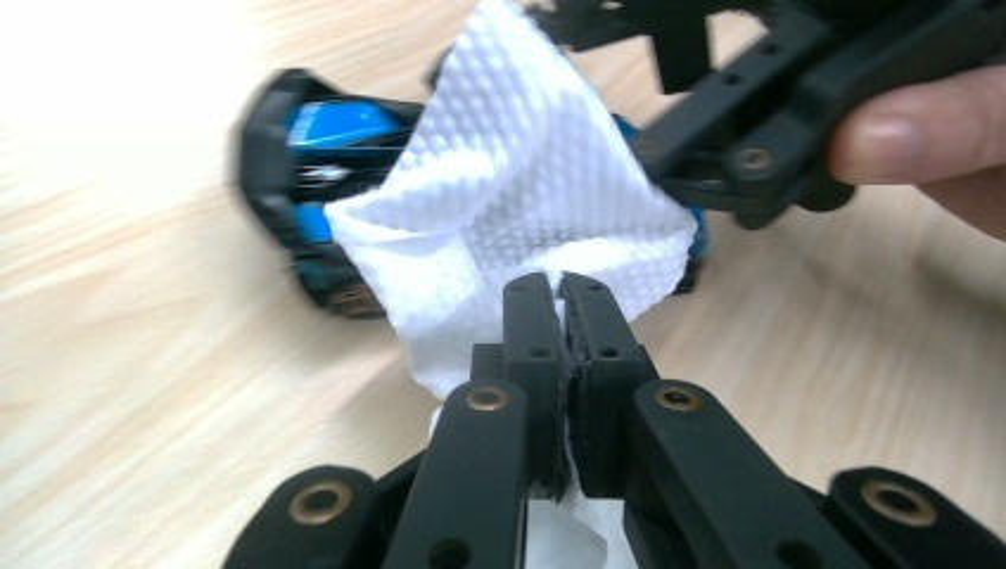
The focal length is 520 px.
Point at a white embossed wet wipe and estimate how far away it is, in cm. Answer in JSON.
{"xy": [523, 202], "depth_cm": 10.1}
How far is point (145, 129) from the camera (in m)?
0.16
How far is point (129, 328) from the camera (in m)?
0.13
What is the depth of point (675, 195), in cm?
11.2
